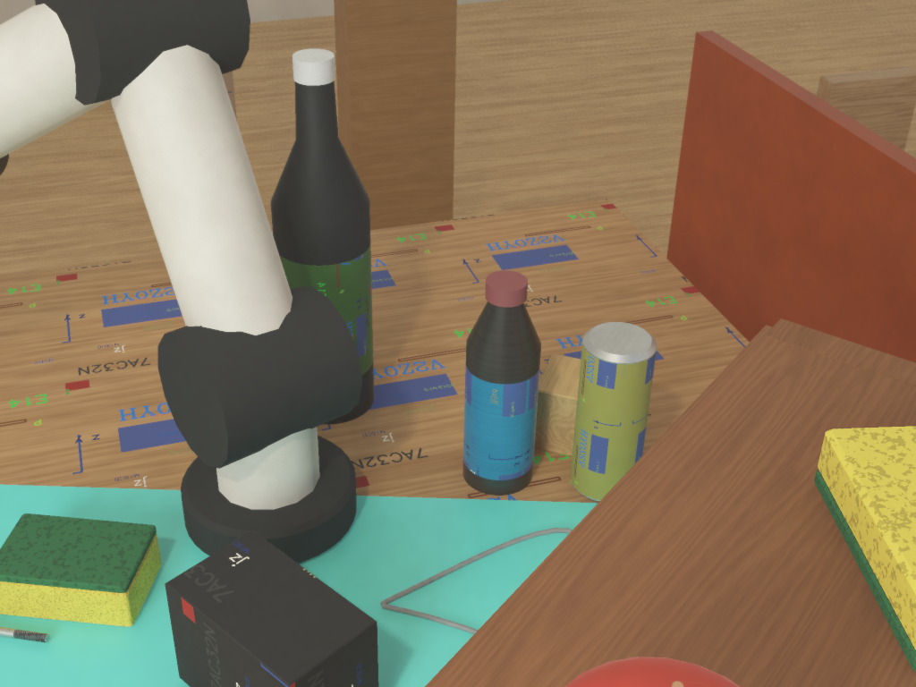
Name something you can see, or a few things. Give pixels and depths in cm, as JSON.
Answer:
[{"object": "bolt", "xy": [24, 634], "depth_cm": 76.6}, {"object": "bottle", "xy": [326, 214], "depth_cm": 87.8}]

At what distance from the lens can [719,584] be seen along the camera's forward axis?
0.40 m

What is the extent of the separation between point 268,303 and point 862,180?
56.7cm

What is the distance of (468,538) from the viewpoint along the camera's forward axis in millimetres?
862

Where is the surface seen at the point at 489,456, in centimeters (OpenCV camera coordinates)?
(2.4, 8.5, 88.6)

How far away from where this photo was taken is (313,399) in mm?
789

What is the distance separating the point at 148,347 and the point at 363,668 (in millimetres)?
482

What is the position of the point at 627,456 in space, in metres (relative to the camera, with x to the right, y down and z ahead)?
(0.125, 0.084, 0.873)

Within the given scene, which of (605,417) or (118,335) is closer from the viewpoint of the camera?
(605,417)

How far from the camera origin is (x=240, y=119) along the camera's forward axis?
11.196ft

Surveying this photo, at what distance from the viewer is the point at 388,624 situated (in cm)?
78.9

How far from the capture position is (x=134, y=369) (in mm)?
1040

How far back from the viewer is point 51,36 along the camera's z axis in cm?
74.9

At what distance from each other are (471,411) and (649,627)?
0.50 meters

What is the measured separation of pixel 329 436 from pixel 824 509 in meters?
0.58

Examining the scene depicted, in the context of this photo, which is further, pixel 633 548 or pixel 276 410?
pixel 276 410

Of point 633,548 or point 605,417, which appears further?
point 605,417

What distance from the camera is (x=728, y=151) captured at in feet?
4.14
